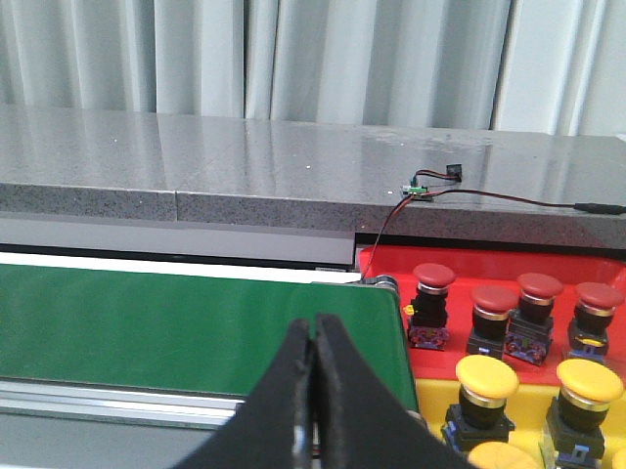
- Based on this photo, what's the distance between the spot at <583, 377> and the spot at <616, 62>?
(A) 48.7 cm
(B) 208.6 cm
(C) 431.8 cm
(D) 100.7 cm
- D
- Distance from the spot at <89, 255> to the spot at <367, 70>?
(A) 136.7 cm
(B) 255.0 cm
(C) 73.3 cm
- C
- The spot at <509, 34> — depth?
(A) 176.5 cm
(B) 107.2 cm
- B
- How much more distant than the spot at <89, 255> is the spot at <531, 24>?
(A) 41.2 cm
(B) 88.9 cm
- A
